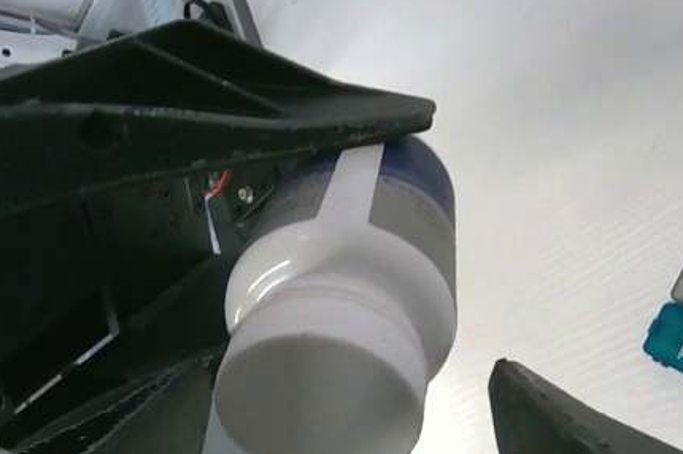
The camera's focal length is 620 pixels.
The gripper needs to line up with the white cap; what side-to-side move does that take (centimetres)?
Left by 0.5 centimeters
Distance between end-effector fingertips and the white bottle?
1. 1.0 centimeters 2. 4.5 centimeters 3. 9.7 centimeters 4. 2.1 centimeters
2.
